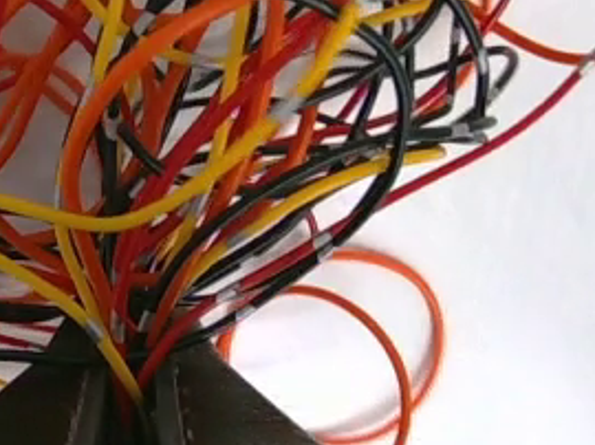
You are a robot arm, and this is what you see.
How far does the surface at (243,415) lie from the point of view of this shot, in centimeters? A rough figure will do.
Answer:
9
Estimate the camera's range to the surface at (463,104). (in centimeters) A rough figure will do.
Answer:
16
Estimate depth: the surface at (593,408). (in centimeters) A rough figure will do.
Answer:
21
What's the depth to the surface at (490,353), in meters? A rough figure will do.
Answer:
0.19
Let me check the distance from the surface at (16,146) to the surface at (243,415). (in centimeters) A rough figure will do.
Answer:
7
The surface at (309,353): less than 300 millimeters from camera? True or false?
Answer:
True.
